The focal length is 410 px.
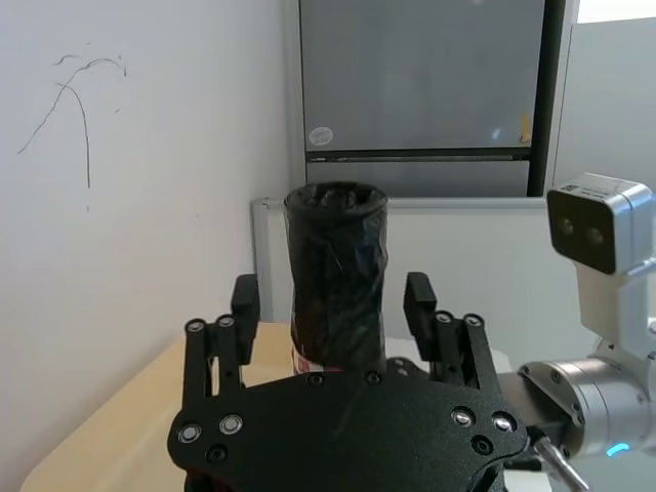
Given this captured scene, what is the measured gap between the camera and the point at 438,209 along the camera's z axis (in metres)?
0.703

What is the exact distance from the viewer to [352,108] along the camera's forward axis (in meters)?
1.067

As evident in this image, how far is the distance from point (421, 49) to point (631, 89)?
48.3 centimetres

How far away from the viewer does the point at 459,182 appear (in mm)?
1083

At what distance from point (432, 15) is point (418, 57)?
0.325ft

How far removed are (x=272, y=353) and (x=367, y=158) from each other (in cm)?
68.9

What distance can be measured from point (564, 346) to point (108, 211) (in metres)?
0.754

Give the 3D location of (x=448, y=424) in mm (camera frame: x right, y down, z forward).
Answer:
(32, 49, 106)

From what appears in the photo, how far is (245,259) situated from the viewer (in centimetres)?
73.5

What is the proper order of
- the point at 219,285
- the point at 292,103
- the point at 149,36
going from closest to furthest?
the point at 149,36 → the point at 219,285 → the point at 292,103

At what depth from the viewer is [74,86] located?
37.0cm

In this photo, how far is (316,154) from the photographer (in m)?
1.117

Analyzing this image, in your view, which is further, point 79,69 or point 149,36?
point 149,36

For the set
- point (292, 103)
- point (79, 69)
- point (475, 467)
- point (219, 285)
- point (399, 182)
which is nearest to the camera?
point (475, 467)

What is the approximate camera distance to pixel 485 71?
998mm

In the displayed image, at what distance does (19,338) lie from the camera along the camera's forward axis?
339 millimetres

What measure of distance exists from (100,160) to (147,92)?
0.351 ft

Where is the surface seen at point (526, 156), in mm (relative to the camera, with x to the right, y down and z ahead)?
(507, -215, 1034)

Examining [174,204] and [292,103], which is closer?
[174,204]

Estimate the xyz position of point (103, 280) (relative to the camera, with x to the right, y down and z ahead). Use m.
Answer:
(-0.239, 0.043, 0.424)

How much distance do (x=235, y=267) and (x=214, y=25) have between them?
1.234 ft

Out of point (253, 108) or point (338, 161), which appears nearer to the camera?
point (253, 108)

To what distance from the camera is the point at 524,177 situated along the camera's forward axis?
1.050m
